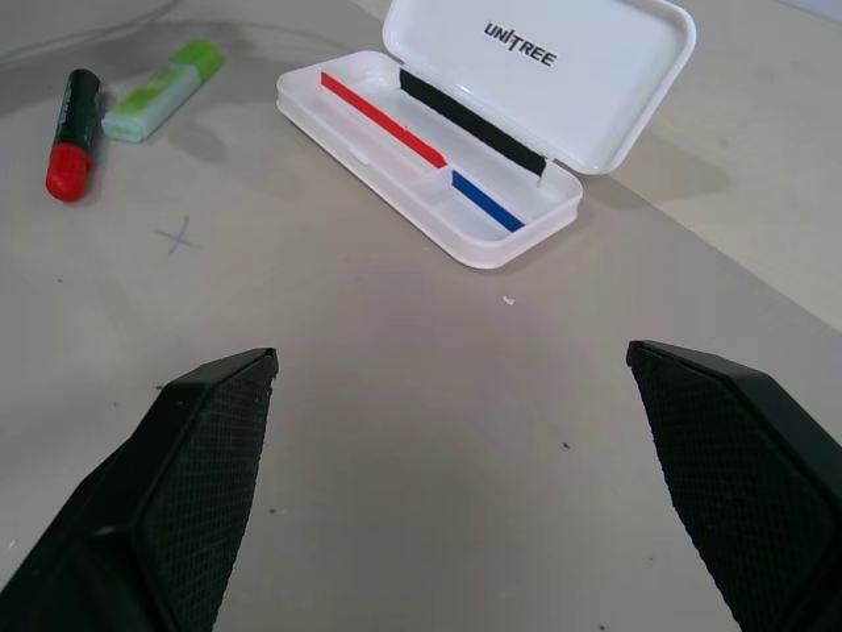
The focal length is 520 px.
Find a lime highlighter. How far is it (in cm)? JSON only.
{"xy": [138, 115], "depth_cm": 29.9}
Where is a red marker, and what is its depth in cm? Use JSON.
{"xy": [71, 161], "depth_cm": 26.2}
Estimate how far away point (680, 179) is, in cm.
32.2
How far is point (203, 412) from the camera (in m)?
0.069
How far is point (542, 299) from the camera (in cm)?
24.3
